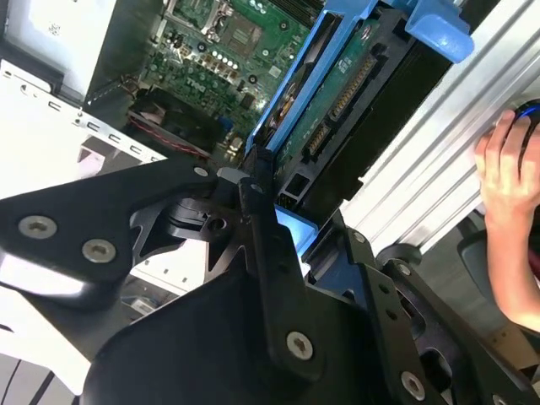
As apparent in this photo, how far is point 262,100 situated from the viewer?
1.481 ft

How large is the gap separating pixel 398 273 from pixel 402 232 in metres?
0.500

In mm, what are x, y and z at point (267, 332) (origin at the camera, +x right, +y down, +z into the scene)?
(0, 25, 64)

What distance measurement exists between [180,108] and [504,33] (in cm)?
41.0

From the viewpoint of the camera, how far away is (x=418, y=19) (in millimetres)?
92

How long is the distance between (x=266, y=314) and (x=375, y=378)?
28 millimetres

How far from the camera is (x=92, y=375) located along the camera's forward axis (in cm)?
5.3

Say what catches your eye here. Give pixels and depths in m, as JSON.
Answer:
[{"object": "disk", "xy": [342, 92], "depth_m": 0.113}]

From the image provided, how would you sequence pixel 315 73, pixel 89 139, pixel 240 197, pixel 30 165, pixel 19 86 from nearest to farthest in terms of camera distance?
pixel 240 197 < pixel 315 73 < pixel 19 86 < pixel 89 139 < pixel 30 165

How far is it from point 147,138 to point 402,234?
1.468 ft

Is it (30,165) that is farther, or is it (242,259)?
(30,165)

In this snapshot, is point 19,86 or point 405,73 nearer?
point 405,73

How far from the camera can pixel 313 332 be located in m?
0.068

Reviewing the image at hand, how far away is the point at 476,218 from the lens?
2.551 ft

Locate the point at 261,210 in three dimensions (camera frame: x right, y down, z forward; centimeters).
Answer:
(-0.2, 0.3, 10.2)

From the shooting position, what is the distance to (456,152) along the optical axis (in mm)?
498

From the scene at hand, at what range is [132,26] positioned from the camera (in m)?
0.338

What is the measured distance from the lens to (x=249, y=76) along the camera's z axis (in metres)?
0.434
